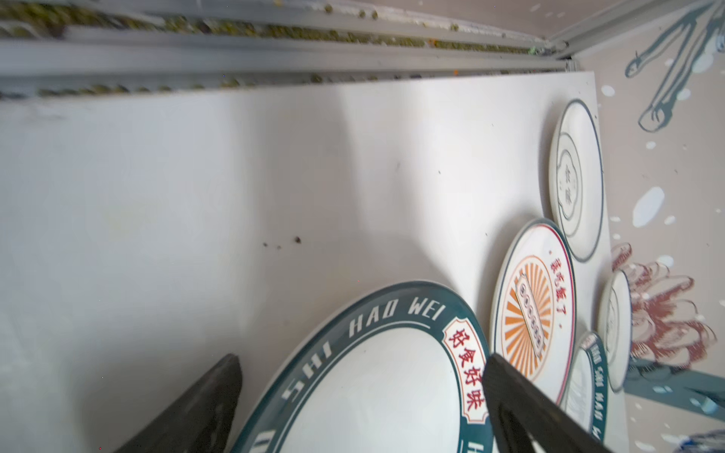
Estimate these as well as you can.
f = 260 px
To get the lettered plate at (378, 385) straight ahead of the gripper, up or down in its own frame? Down
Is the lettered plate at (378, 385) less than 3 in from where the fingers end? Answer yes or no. Yes
